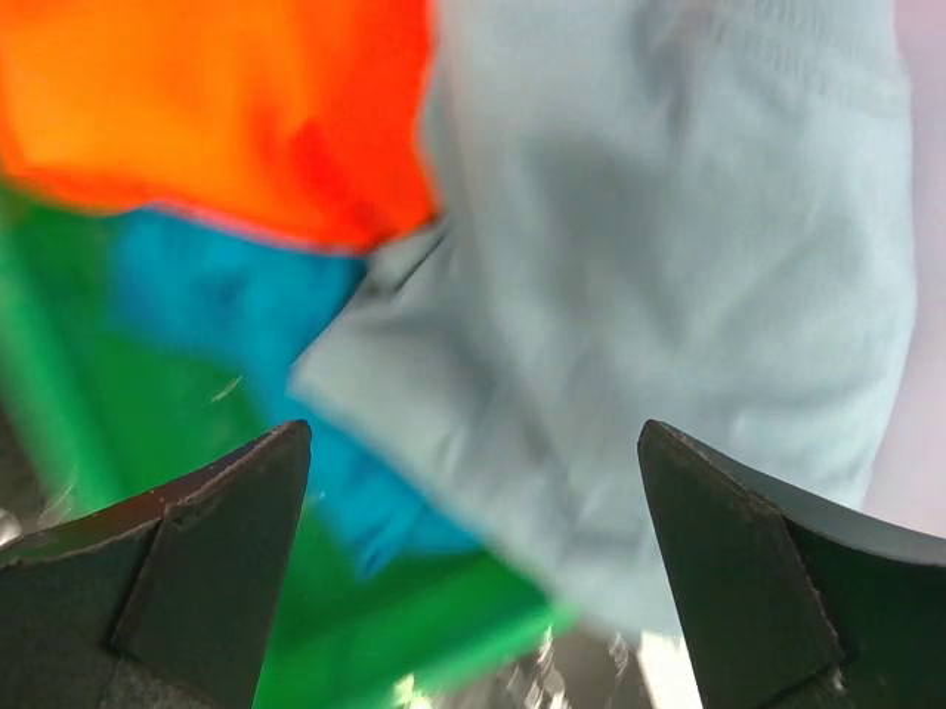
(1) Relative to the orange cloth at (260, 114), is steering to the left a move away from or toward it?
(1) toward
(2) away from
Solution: (1) toward
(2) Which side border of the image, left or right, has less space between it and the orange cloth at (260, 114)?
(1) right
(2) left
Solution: (2) left
